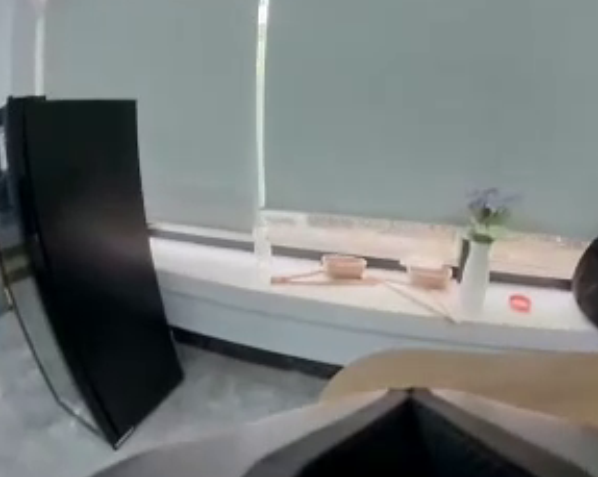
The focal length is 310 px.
Depth reading at pixel (x=226, y=105)?
Options: 1263 mm | 715 mm | 3937 mm | 2229 mm
1263 mm
how far is it pixel (x=226, y=105) to pixel (x=386, y=178)
Options: 713 mm | 1349 mm
713 mm
depth from camera for pixel (x=196, y=292)
Options: 1979 mm | 1342 mm
1342 mm
Please compute the straight-line distance between pixel (x=407, y=113) and pixel (x=484, y=80).
Options: 287 mm | 613 mm
287 mm
Depth difference? pixel (x=219, y=238) vs. pixel (x=326, y=163).
Options: 409 mm | 269 mm
409 mm
Please report the distance between the lens and pixel (x=484, y=80).
Options: 4903 mm | 1510 mm | 2721 mm | 838 mm
838 mm
